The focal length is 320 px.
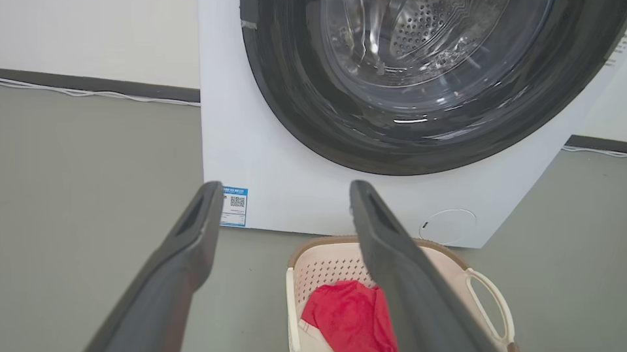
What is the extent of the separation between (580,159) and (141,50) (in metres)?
1.449

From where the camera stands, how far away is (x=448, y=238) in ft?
2.310

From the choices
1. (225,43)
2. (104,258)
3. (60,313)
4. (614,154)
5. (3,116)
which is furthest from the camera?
(614,154)

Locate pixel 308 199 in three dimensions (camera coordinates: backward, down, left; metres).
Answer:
(-0.609, 0.043, 0.012)

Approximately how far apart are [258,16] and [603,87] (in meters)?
0.516

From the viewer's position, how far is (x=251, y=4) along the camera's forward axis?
0.350m

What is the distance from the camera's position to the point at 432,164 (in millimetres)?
533

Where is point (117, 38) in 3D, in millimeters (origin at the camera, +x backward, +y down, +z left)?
(-826, -389, 558)

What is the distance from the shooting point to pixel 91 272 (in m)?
0.556

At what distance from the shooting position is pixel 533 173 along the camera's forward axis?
0.589 meters

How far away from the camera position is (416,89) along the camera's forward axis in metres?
0.498

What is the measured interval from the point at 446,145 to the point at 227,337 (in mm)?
466

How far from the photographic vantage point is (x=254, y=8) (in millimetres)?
353

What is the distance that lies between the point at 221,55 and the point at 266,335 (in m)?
0.446

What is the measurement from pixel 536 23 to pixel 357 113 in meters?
0.264

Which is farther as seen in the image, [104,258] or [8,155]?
[8,155]

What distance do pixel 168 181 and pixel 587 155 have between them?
4.418 feet

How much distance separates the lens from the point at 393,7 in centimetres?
42.6

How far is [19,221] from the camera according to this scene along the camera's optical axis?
59.6cm

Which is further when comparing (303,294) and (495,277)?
(495,277)

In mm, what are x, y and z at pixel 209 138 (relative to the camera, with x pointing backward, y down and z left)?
(-506, -62, 170)

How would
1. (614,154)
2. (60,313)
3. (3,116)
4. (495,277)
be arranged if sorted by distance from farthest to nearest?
(614,154), (3,116), (495,277), (60,313)
